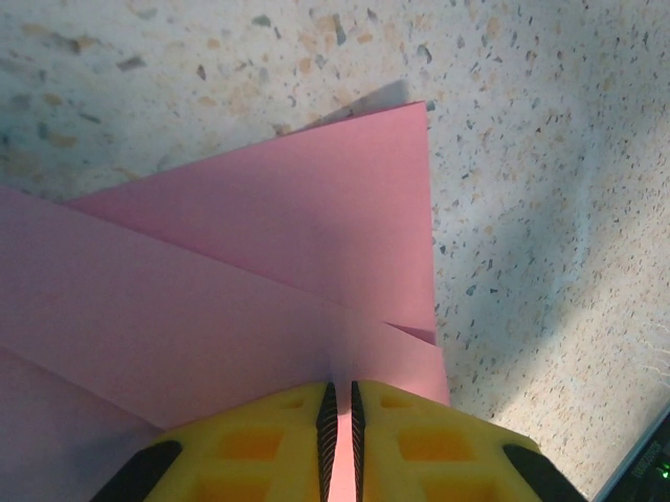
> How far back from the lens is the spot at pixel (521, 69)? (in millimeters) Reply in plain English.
I'd estimate 103 millimeters.
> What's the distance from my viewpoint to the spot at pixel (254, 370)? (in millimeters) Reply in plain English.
Estimated at 77 millimeters.
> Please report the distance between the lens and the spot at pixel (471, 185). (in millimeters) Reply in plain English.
Somewhere near 104 millimeters.
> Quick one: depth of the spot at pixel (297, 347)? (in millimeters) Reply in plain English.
Its depth is about 82 millimeters.
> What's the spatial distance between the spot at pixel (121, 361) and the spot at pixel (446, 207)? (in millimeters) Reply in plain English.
The distance is about 76 millimeters.
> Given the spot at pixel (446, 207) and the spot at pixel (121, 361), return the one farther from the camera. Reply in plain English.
Looks like the spot at pixel (446, 207).
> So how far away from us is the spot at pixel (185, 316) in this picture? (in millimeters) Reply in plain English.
Roughly 66 millimeters.
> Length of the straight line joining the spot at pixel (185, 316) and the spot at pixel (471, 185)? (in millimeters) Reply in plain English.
About 75 millimeters, straight-line.
